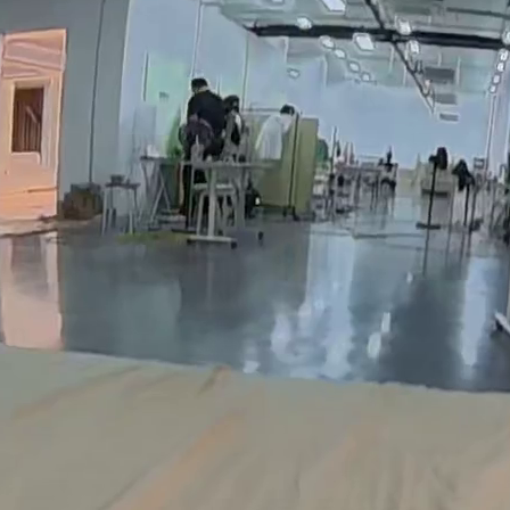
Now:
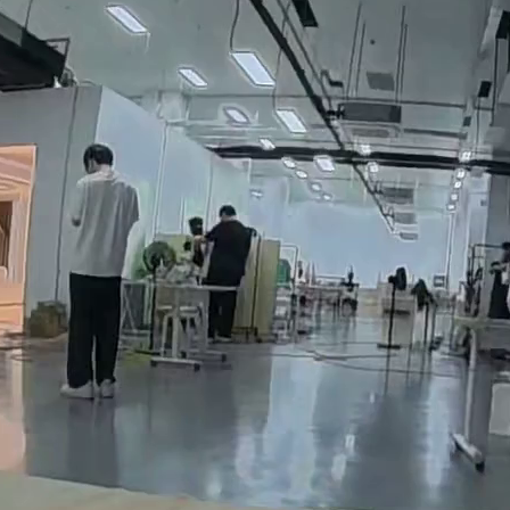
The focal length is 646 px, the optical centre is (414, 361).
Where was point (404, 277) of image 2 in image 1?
[445, 157]
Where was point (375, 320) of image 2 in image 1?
[414, 200]
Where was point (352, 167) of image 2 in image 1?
[392, 46]
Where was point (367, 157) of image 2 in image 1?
[407, 36]
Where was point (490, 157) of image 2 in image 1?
out of view
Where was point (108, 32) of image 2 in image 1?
out of view
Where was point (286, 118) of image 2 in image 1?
out of view
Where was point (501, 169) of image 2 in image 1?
out of view
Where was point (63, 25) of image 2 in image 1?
out of view
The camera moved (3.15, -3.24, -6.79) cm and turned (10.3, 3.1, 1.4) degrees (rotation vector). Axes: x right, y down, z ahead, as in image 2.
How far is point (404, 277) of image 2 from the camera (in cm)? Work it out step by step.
Same point in image 1: (445, 157)
Lens distortion: too large to triangulate
Estimated depth ≈ 702.9 cm
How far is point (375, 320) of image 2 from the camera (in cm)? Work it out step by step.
Same point in image 1: (414, 200)
Lens distortion: small
Corrected for the turn = (414, 200) rotated by (-10.3, -3.1, -1.4) degrees = (377, 320)
Shift in x = 377 − 375 = 2 px, too small to triangulate
Estimated depth ≈ 721.3 cm
